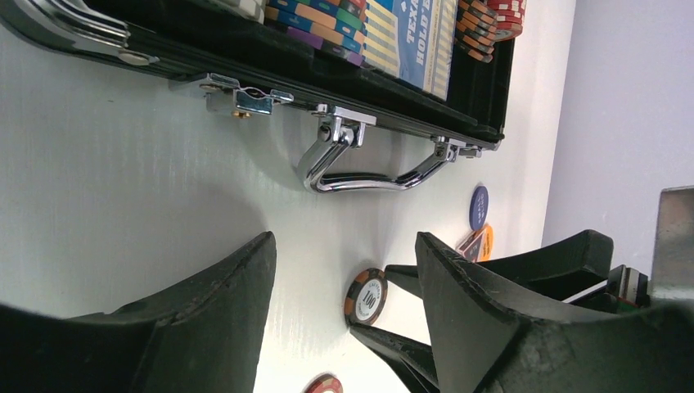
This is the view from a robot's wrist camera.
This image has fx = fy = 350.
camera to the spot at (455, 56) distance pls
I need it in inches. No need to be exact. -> 9 in
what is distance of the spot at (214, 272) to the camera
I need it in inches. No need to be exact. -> 4 in
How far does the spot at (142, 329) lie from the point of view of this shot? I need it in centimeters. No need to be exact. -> 5 cm
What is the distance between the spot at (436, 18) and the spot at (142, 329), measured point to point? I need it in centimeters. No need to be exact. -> 19 cm
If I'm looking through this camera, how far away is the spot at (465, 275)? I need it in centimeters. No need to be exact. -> 9 cm
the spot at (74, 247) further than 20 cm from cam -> no
